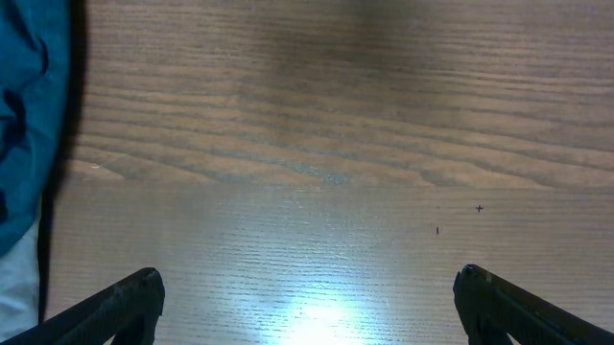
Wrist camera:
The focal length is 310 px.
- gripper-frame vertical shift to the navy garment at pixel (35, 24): Up: 7 cm
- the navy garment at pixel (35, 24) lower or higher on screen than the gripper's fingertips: Higher
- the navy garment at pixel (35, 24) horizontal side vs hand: Left
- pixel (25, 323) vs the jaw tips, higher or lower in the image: Lower
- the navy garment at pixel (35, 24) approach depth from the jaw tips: 17 cm
